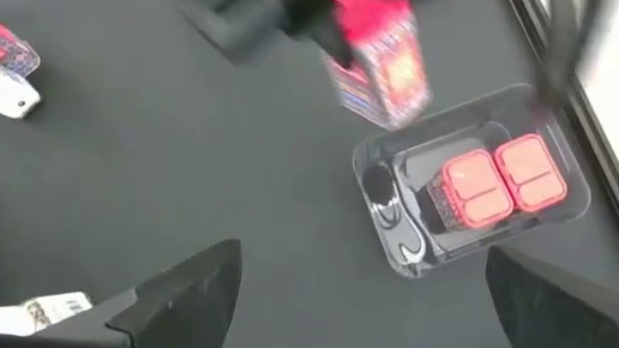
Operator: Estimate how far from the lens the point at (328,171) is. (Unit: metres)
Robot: The point at (328,171) sits about 0.452 m away.
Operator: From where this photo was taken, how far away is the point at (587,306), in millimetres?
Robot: Depth: 68 mm.
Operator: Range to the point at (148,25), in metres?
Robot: It's about 0.519 m away.
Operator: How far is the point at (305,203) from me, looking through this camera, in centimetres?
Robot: 44.7 cm or so.
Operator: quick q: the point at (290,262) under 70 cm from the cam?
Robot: yes
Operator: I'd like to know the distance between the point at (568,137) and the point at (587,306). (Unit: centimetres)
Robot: I'd say 43.8 cm.
